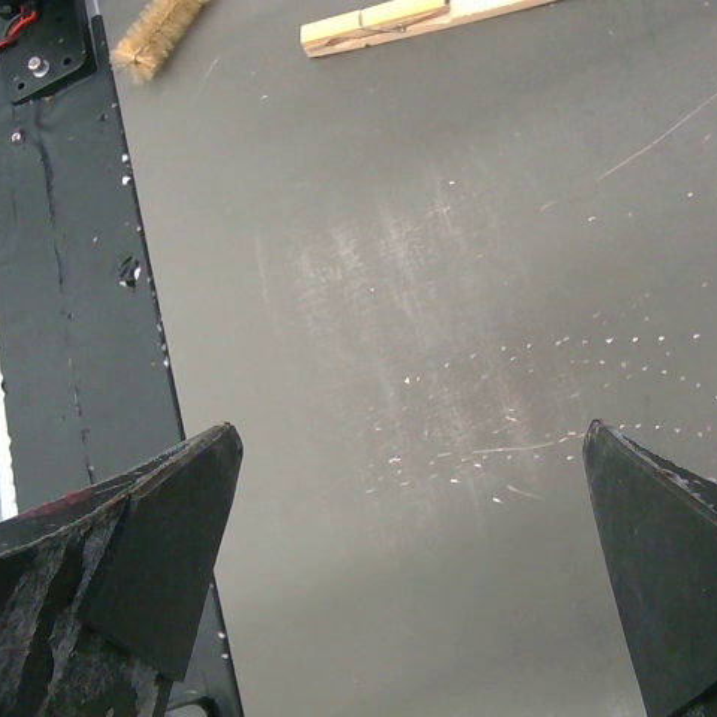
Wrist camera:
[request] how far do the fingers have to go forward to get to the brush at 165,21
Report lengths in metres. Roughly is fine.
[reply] About 0.34 m.
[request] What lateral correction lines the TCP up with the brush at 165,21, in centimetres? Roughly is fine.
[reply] Left by 17 cm.
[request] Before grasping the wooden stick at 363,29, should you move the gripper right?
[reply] No.
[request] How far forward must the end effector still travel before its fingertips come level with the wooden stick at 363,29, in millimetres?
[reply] About 287 mm.
